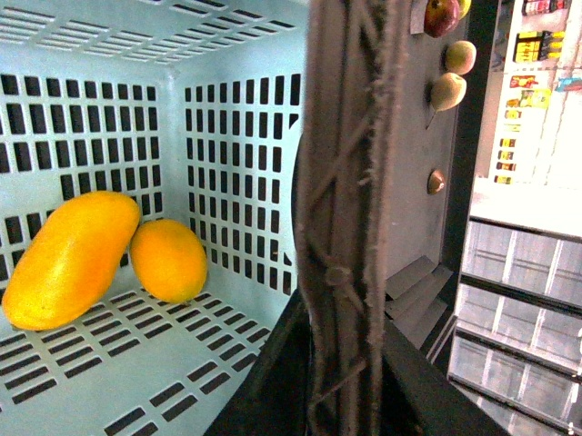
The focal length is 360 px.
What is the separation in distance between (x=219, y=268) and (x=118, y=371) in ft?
0.444

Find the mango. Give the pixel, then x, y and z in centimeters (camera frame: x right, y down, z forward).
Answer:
(67,259), at (-16.4, 2.7, 26.5)

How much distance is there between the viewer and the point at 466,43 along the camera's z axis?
35.36 inches

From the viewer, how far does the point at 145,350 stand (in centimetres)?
28.6

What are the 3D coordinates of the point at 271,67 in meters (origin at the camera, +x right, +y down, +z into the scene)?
(-0.015, -0.122, 0.283)

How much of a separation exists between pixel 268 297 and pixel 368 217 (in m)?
0.286

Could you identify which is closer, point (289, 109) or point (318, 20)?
point (318, 20)

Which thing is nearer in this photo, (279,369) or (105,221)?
(279,369)

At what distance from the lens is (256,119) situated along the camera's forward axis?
12.05 inches

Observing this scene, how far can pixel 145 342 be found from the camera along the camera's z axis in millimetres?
293

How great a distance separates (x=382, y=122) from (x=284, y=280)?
27.5cm

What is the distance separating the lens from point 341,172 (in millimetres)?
68

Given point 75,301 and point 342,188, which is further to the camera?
point 75,301

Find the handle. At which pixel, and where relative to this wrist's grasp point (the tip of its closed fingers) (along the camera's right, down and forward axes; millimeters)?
[350,227], offset (3, -21, -32)

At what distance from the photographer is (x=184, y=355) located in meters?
0.287

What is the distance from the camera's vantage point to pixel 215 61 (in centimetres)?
30.0

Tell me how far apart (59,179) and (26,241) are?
0.054 m

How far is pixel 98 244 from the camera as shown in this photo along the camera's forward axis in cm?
28.0

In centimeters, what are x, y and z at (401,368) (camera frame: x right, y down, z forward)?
(2.1, 2.8, 7.0)
